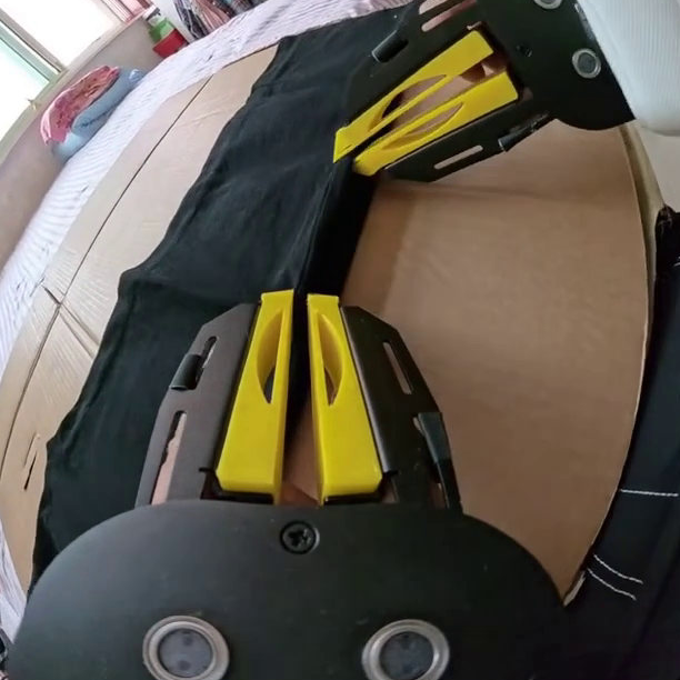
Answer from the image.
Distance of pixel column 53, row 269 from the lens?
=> ~0.82 m
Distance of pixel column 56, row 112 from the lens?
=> ~1.48 m
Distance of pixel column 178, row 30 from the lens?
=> ~2.18 m
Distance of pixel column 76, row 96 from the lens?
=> ~1.55 m
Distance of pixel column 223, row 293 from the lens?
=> ~0.36 m
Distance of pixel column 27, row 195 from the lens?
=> ~1.86 m
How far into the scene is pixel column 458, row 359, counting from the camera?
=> ~0.27 m
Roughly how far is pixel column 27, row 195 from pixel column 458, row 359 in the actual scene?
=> ~3.86 m
